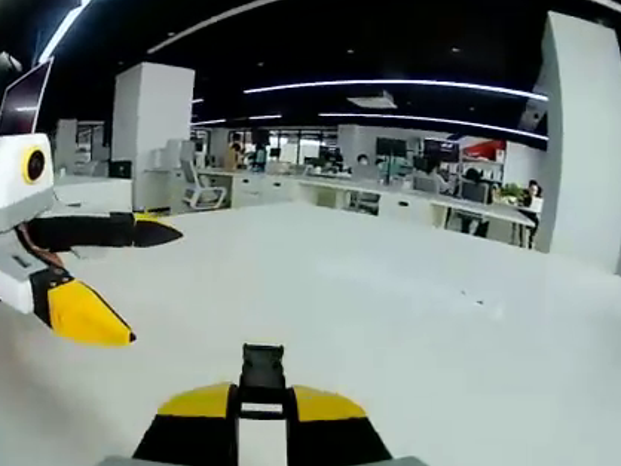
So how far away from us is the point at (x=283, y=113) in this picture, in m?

5.279 metres

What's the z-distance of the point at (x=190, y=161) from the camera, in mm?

3596 millimetres

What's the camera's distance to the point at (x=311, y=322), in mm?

334 millimetres

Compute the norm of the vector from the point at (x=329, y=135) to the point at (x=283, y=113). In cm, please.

93.1 centimetres

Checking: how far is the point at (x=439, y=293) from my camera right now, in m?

0.454 metres

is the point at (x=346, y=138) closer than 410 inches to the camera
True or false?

true

